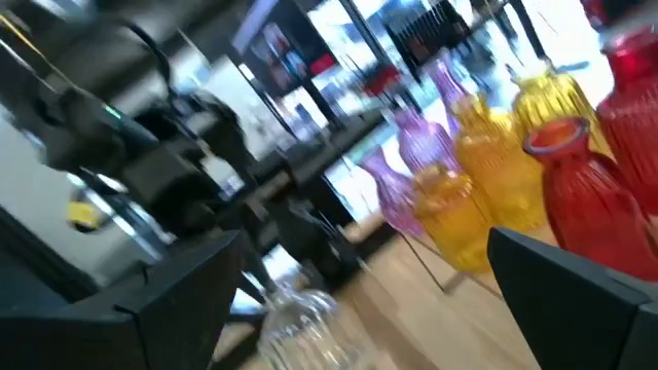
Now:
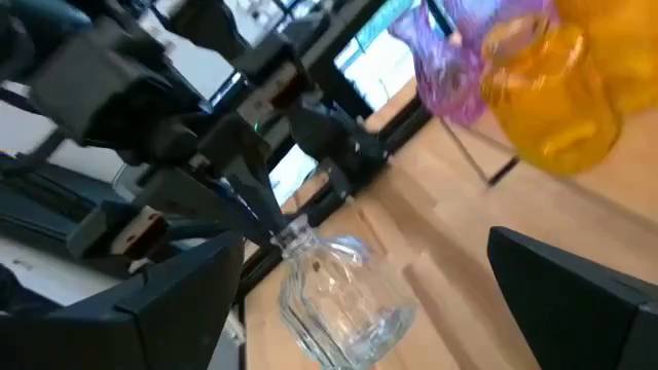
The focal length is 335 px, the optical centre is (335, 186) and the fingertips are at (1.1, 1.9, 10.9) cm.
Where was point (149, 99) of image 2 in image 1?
[190, 186]
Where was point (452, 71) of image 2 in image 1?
[405, 195]
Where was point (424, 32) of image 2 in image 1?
[384, 168]
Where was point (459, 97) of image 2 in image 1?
[408, 215]
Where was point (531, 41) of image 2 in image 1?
[439, 181]
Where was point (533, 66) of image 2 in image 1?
[441, 197]
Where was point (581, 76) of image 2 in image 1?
[476, 206]
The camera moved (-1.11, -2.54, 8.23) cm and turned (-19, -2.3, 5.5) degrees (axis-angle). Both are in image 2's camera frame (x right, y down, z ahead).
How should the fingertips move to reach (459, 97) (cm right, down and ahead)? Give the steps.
Same point in image 1: (408, 215)
Lens distortion: small
Corrected for the turn = (408, 215) rotated by (19, 2.3, -5.5) degrees = (422, 94)
Shift in x = 422 - 459 = -37 px
Pixels from centre = 422 - 335 = 87 px
Depth = (focal length * move right - pixels from centre * move ahead) / shift = (335 * (-1.11) - 87 * 8.23) / (-37) = (-371.85 - 716.01) / (-37) = -1087.86 / (-37) = 29.4 cm
Right of the camera = (x - centre x) * depth / focal length = (459 - 335) * 29.4 / 335 = 10.9 cm
Down from the camera = (y - centre y) * depth / focal length = (97 - 186) * 29.4 / 335 = -7.8 cm
From the fingertips = (right, down, depth) - fingertips = (10.9, -7.8, 29.4) - (1.1, 1.9, 10.9) = (9.8, -9.7, 18.5) cm
Would closing now pinch that exact spot? no
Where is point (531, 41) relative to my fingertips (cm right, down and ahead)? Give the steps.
Same point in image 1: (439, 181)
Lens distortion: small
Corrected for the turn = (439, 181) rotated by (19, 2.3, -5.5) degrees = (455, 52)
Shift in x = 455 - 531 = -76 px
Pixels from centre = 455 - 335 = 120 px
Depth = (focal length * move right - pixels from centre * move ahead) / shift = (335 * (-1.11) - 120 * 8.23) / (-76) = (-371.85 - 987.6) / (-76) = -1359.45 / (-76) = 17.9 cm
Right of the camera = (x - centre x) * depth / focal length = (531 - 335) * 17.9 / 335 = 10.5 cm
Down from the camera = (y - centre y) * depth / focal length = (41 - 186) * 17.9 / 335 = -7.7 cm
From the fingertips = (right, down, depth) - fingertips = (10.5, -7.7, 17.9) - (1.1, 1.9, 10.9) = (9.4, -9.6, 7.0) cm
Would closing now pinch that exact spot? no
